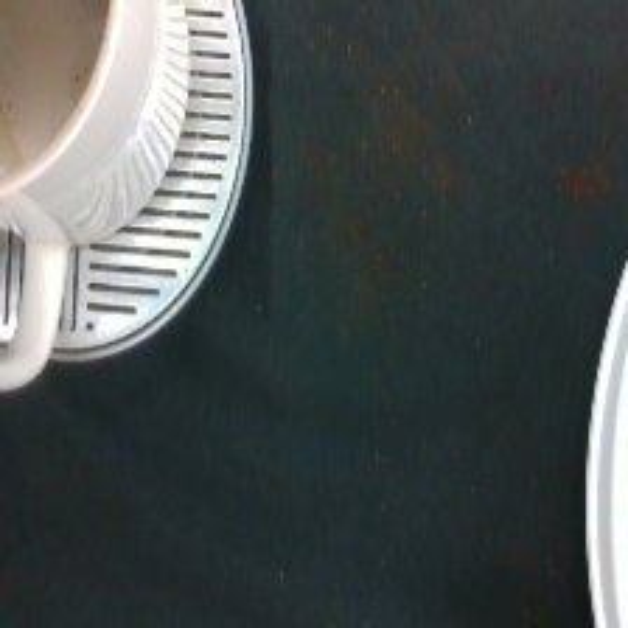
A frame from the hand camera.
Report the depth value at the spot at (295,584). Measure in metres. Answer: 0.312
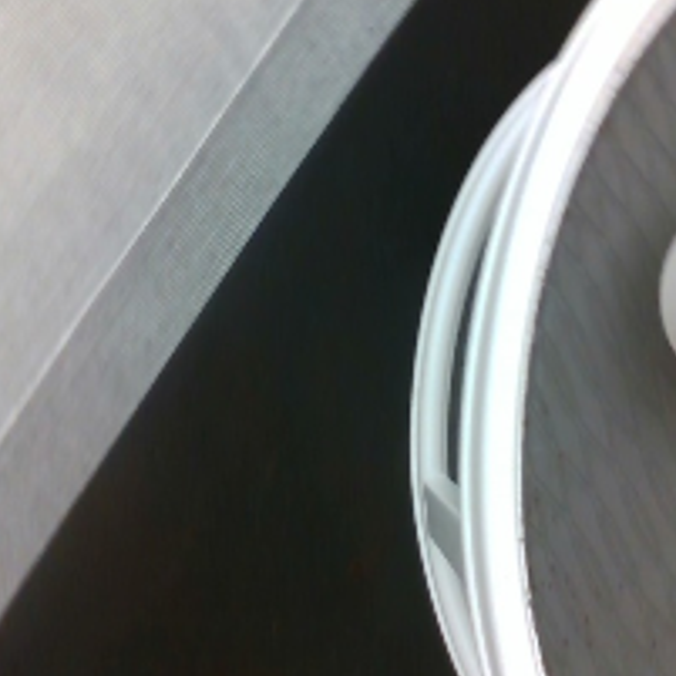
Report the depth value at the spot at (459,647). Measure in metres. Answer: 0.422
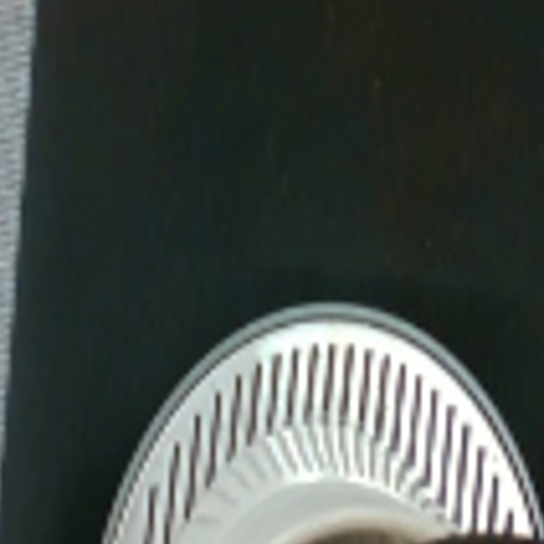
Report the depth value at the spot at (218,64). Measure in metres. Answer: 0.415
